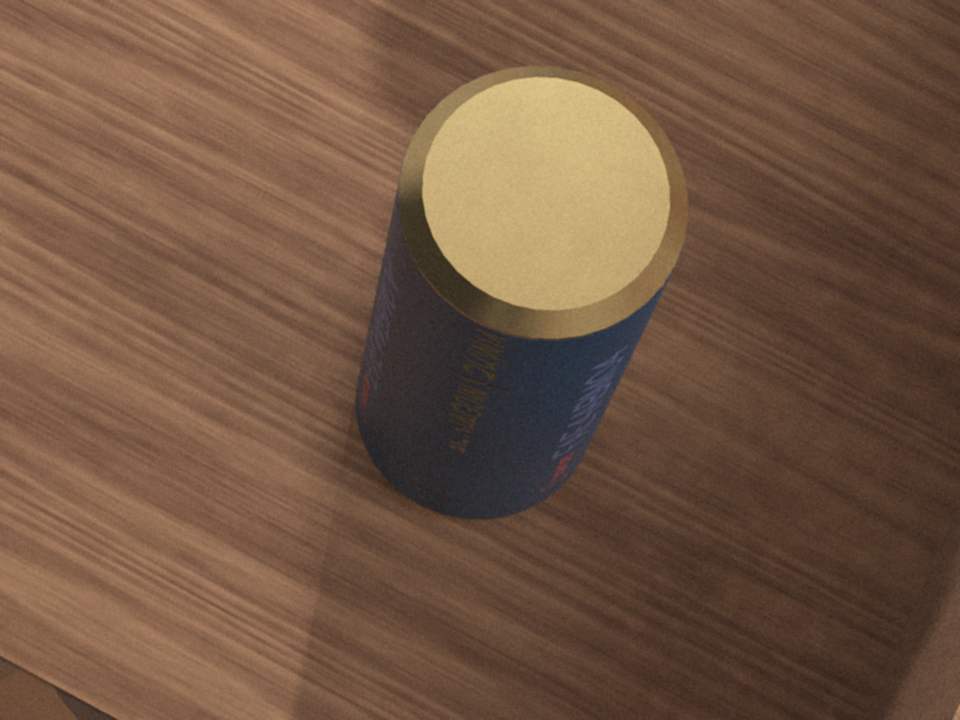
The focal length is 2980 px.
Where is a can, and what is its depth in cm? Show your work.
Pixel: (514, 287)
Edge pixels: (381, 266), (648, 321)
Apparent size = sqrt((648 - 381)^2 + (321 - 266)^2) = 273 px
True size: about 5.3 cm
Depth = focal length * true size / apparent size = 2980 * 5.3 / 273 = 57.9 cm
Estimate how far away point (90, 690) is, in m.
0.636
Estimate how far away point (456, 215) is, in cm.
53.4
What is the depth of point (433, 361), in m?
0.565
